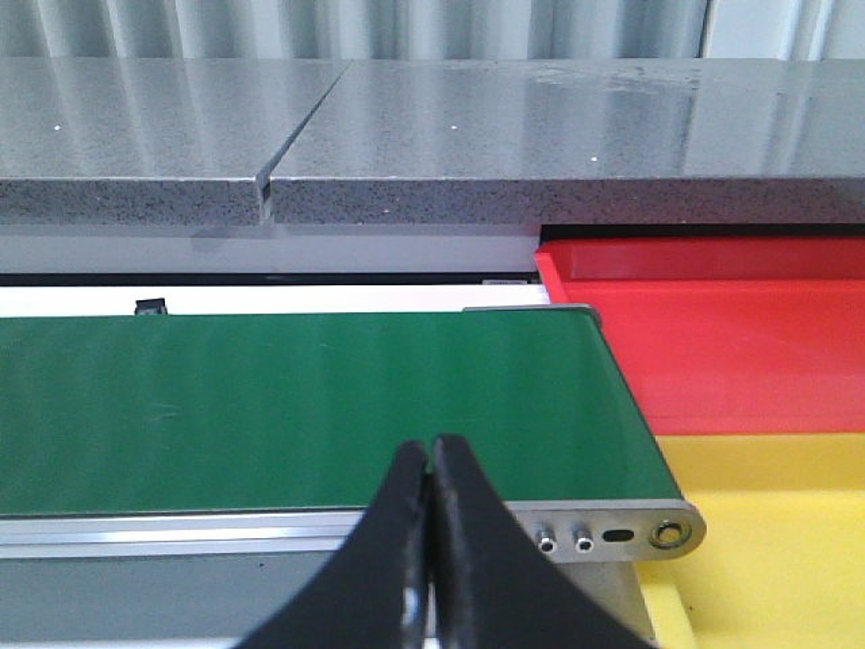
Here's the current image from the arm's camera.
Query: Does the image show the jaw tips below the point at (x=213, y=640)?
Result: No.
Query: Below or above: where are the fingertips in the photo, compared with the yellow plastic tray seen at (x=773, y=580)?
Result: In the photo, the fingertips are above the yellow plastic tray seen at (x=773, y=580).
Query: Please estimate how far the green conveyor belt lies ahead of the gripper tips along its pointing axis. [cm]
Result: Looks like 16.5 centimetres.
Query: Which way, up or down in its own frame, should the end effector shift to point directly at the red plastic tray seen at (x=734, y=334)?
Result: For pointing at the red plastic tray seen at (x=734, y=334), the required vertical shift in the gripper frame is down.
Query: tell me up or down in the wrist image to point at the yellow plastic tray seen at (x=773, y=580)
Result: Should be down.
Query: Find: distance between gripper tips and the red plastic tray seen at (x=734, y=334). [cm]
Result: The fingertips are 43.2 centimetres from the red plastic tray seen at (x=734, y=334).
